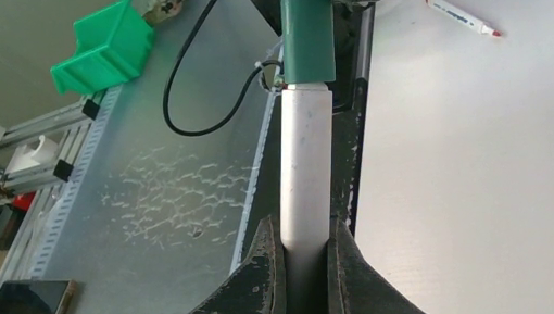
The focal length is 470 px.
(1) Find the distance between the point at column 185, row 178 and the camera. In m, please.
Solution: 0.599 m.
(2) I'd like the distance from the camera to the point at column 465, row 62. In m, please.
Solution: 0.452 m.
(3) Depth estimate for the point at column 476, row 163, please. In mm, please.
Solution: 388 mm.
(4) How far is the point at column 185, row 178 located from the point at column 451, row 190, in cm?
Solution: 33.7 cm.
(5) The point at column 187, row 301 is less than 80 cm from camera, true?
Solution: Yes.
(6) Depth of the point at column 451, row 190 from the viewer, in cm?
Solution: 38.8 cm.
